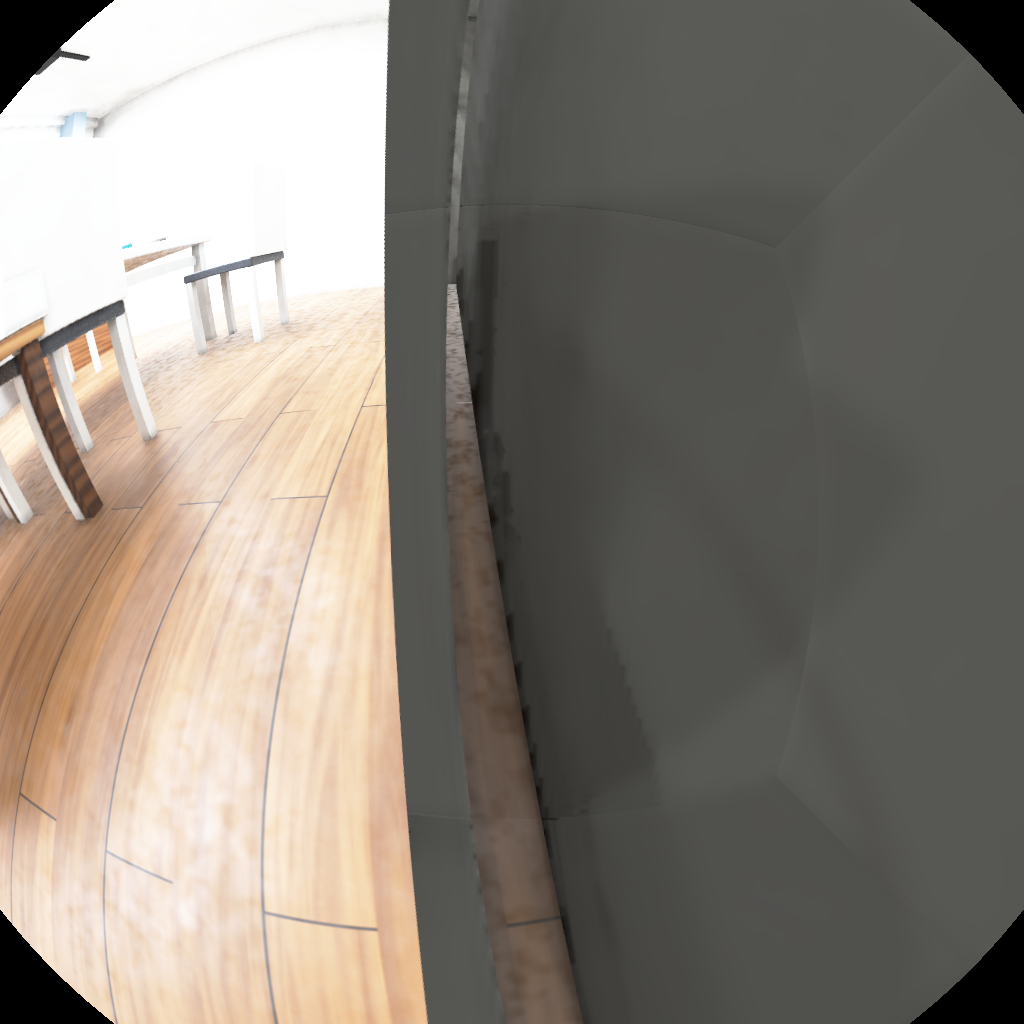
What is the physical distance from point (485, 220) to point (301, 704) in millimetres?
965

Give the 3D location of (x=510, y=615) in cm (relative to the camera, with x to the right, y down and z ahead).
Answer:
(-0.2, 14.4, 53.0)

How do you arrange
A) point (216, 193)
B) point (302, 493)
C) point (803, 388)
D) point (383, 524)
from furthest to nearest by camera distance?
point (216, 193)
point (302, 493)
point (383, 524)
point (803, 388)

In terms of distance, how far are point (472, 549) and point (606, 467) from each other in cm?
52.1

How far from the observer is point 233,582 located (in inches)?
22.39

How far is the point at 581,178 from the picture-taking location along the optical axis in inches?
6.84

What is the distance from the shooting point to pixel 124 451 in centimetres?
86.8

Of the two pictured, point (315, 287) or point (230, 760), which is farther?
point (315, 287)

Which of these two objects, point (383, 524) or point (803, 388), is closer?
point (803, 388)

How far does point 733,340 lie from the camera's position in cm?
9.0

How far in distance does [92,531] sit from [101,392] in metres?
1.784

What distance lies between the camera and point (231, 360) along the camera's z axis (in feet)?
4.974

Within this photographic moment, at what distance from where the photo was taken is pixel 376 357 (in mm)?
1467

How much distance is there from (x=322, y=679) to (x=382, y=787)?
176 mm

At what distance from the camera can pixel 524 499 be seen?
0.401 metres

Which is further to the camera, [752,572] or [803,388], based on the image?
[752,572]

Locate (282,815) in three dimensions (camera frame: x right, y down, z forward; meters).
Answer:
(-0.276, 0.366, 0.312)

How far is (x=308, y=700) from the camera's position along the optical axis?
1.443 feet

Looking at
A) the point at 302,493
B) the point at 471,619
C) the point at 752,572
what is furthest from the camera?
the point at 302,493

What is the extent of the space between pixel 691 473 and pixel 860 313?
0.076 m

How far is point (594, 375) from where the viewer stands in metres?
0.195

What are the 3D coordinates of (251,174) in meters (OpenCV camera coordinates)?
(-1.301, -1.685, 1.108)

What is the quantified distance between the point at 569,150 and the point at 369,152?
389.5 cm
